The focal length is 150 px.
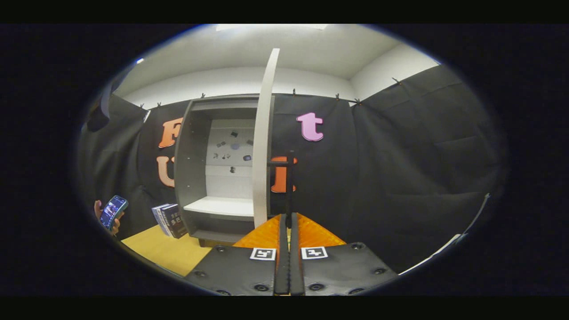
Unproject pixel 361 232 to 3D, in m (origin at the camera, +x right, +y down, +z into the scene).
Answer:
(0.599, 0.620, 0.960)

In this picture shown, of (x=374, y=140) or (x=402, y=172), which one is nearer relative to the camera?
(x=402, y=172)

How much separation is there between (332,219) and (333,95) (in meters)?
2.264

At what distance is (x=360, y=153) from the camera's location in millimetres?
1141

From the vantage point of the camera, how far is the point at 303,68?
83.49 inches

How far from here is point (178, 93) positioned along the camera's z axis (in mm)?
1459

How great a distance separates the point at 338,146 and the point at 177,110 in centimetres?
149.0

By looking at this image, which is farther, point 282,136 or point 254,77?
point 254,77

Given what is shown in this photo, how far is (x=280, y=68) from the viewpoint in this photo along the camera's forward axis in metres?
2.058

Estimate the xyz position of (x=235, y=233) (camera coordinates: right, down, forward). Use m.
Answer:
(-0.286, 0.426, 0.683)

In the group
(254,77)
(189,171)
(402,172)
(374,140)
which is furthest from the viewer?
(254,77)

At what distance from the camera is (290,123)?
1088 mm

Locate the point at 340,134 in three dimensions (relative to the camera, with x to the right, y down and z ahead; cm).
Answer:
(44.5, -30.0, 114.9)

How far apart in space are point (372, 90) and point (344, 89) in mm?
635

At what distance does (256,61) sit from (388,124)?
86.28 inches

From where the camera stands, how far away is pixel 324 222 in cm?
105.4

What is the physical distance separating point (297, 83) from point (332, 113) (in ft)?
4.564

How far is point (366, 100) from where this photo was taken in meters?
1.157

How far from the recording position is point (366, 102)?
1.155 metres

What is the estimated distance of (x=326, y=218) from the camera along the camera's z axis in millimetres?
1055

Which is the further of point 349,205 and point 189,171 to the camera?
point 349,205

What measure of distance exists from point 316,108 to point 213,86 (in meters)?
1.631

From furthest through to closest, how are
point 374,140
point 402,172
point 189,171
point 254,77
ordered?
1. point 254,77
2. point 374,140
3. point 402,172
4. point 189,171
